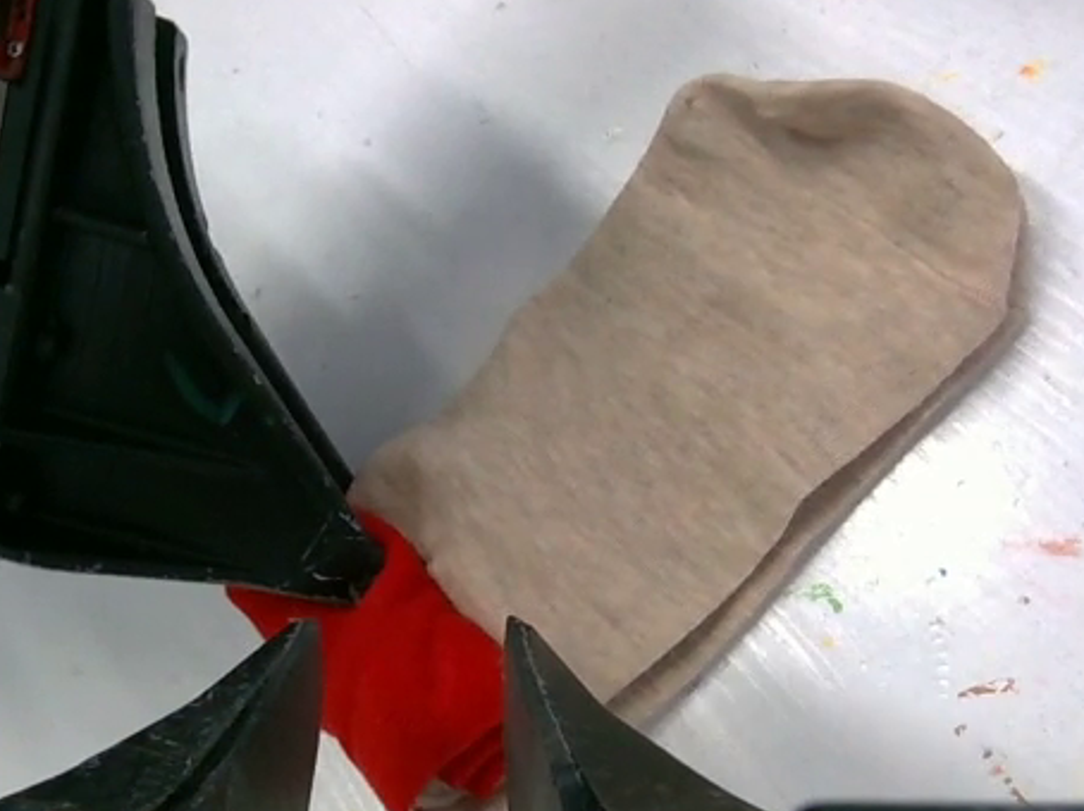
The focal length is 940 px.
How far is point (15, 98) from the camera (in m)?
0.145
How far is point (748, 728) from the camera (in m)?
0.176
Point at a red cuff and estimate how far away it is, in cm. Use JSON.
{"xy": [414, 673], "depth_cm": 18.6}
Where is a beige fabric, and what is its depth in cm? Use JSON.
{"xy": [791, 287], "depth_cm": 18.8}
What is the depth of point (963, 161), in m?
0.175
